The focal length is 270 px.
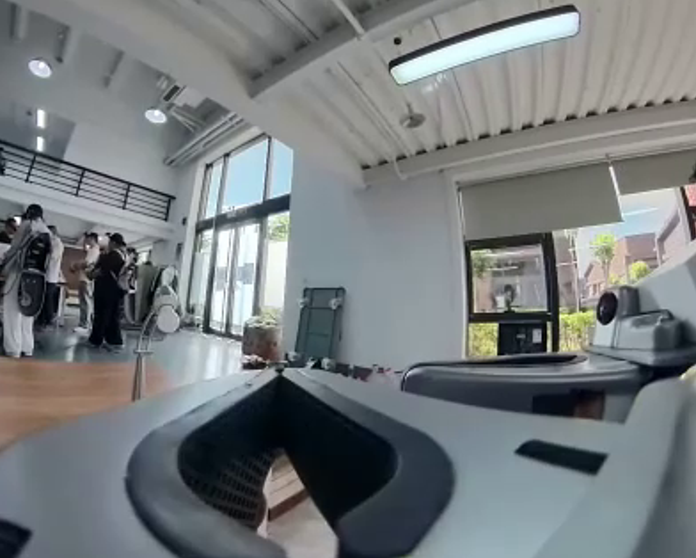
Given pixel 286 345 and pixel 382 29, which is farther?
pixel 286 345

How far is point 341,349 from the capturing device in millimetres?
3423

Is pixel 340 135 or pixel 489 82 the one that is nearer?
pixel 489 82

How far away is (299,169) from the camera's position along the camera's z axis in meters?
4.14

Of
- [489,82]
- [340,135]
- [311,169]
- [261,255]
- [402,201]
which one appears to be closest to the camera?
[489,82]

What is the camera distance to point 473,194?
3.09 m

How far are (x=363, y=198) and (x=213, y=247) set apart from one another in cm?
387.4

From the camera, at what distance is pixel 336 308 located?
3.41m

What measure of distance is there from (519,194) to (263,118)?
2840 millimetres

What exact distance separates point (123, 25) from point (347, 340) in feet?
12.08

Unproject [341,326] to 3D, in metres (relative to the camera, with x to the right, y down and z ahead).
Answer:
(-0.070, 0.601, 3.476)

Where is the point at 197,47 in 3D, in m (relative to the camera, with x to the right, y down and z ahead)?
(-0.956, -1.614, 1.241)

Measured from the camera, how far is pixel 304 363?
348.9cm

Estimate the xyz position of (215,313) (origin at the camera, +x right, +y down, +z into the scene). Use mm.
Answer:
(-2807, 819, 5335)

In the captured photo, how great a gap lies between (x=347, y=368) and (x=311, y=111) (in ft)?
9.54

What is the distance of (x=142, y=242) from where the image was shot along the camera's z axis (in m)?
5.96

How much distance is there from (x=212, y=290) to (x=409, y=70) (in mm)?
5571

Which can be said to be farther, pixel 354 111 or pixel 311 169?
pixel 311 169

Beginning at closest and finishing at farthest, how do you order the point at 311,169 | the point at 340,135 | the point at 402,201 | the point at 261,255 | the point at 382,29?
the point at 382,29, the point at 340,135, the point at 402,201, the point at 311,169, the point at 261,255

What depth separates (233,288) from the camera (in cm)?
513.9

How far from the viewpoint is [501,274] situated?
2.96 meters

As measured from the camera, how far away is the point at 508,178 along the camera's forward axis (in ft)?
9.54

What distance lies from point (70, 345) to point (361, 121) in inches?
172.80
